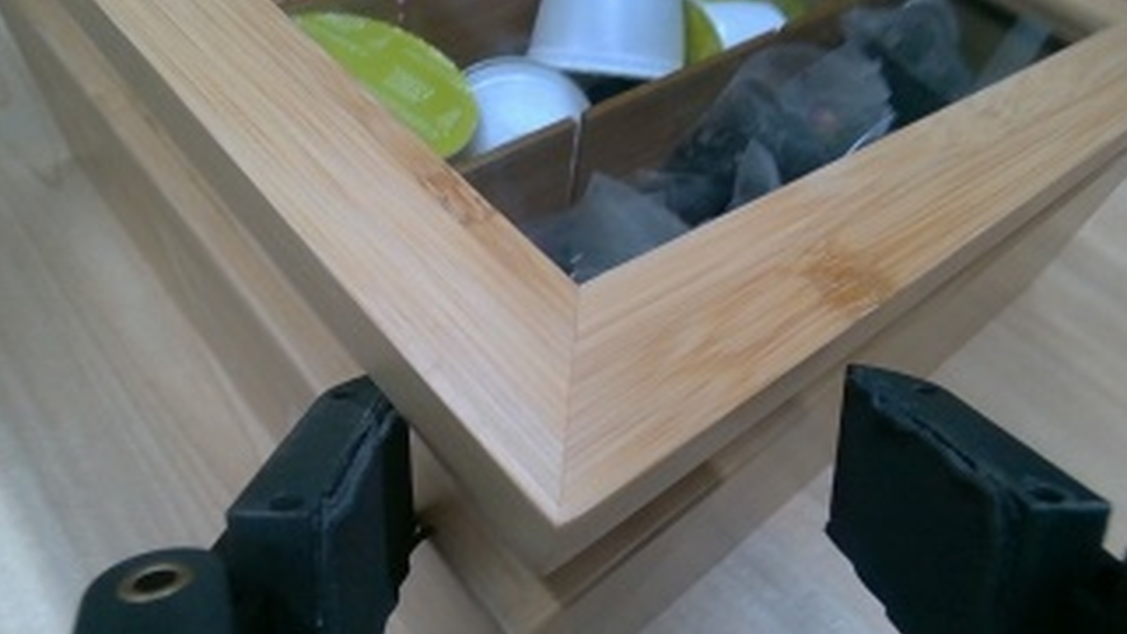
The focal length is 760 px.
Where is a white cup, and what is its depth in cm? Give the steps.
Pixel: (607, 22)
Edge pixels: (545, 3), (681, 16)
Size in pixels = sqrt((681 - 545)^2 + (16 - 3)^2) = 137 px
Actual size ≈ 3.8 cm
Distance = focal length * actual size / size in pixels = 760 * 3.8 / 137 = 21.1 cm
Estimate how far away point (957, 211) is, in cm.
11.3
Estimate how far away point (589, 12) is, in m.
0.205
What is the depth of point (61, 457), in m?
0.184
